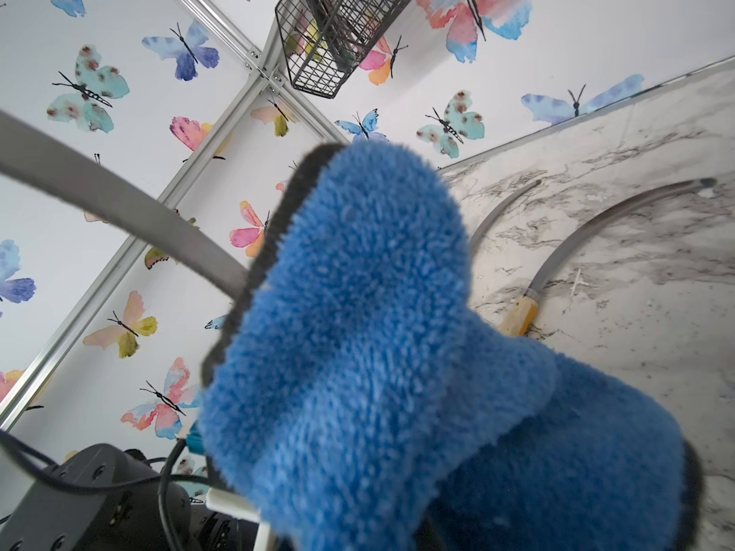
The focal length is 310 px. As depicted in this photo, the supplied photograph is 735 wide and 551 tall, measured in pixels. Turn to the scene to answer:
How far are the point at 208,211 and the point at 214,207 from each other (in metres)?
0.016

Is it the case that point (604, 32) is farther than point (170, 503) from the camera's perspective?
Yes

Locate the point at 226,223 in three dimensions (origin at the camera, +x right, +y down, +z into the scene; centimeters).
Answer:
(-31.7, -10.8, 67.2)

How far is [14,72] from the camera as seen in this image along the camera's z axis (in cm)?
49.5

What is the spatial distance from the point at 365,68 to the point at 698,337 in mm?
583

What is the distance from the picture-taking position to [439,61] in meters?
0.502

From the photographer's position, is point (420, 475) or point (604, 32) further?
point (604, 32)

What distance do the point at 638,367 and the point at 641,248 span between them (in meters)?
0.105

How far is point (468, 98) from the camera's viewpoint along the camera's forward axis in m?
0.529

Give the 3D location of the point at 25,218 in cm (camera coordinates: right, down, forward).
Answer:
(-60.7, -9.4, 50.8)

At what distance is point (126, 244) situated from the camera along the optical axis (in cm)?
53.4

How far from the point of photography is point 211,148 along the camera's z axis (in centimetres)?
61.5

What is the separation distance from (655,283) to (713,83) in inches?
8.66

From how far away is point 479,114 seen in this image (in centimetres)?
54.3

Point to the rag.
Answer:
(359, 334)

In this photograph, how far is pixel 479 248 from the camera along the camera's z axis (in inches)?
17.38

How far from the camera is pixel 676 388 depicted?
0.225m

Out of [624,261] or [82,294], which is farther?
[82,294]
